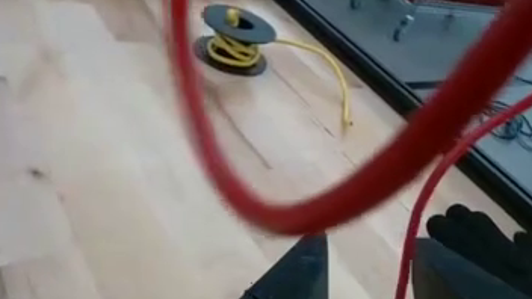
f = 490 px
* **gripper line-up move for the small yellow coil at pixel x=230, y=41 (metres; count right and down as positive):** -0.095, -0.013
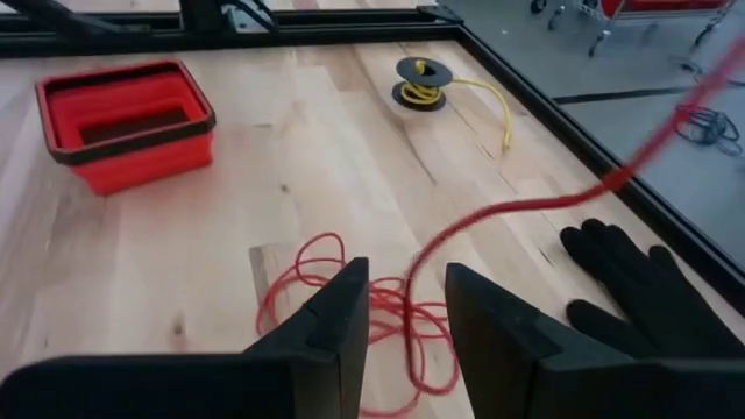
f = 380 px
* **gripper line-up move for the red bin at pixel x=122, y=116 (metres; positive means right and down):** -0.251, -0.015
